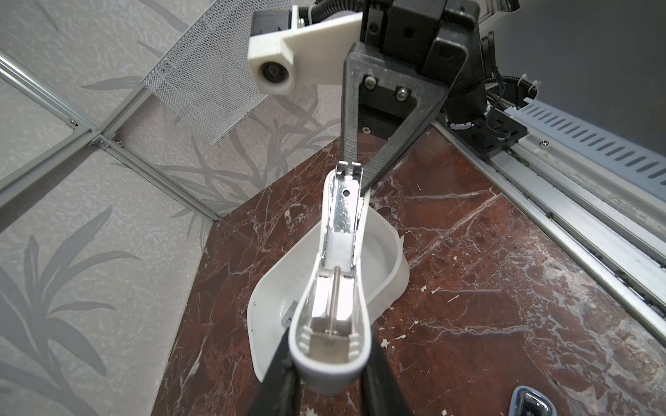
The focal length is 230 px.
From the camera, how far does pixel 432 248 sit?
0.330 metres

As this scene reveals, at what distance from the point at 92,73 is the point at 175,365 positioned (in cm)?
66.9

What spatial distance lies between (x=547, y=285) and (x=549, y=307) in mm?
21

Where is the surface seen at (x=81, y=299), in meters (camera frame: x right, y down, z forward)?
(-0.508, 0.176, 0.472)

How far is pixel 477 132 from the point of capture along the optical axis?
15.14 inches

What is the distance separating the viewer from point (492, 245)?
289 millimetres

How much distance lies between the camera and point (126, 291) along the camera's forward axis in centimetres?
54.2

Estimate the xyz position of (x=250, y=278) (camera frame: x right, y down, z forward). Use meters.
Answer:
(-0.180, 0.148, 0.519)

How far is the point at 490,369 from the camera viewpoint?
22.8 cm

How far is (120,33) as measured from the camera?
533 millimetres

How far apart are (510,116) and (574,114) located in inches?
3.01

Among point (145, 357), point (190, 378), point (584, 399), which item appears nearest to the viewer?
point (584, 399)

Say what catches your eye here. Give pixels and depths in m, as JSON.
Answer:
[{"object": "white stapler", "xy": [338, 288], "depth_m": 0.105}]

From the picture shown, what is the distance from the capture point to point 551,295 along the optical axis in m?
0.234

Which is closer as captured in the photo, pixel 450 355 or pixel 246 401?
pixel 450 355

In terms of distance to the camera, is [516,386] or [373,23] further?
[516,386]

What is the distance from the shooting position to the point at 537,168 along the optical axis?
1.035 ft

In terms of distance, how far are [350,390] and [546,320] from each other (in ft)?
0.874
